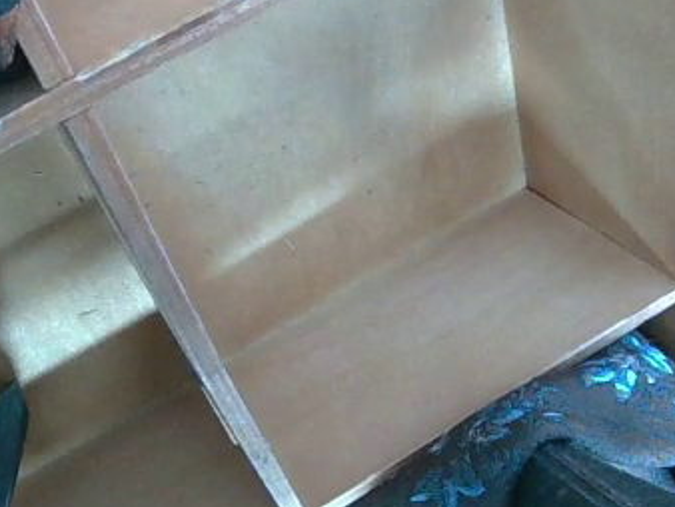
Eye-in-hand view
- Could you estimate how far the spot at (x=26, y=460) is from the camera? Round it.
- 14 cm
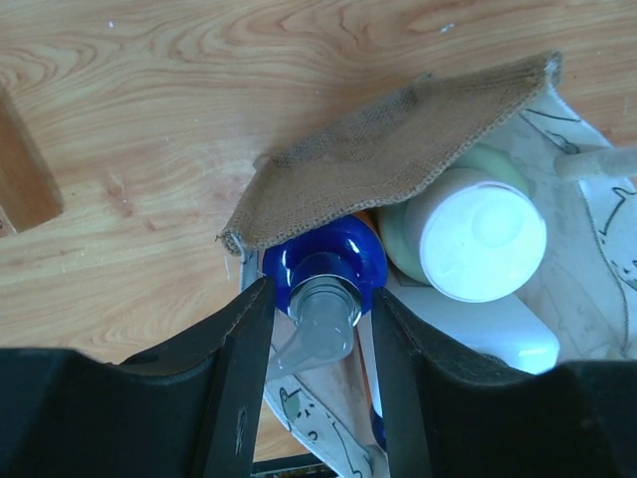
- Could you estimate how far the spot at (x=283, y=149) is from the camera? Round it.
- 28 cm
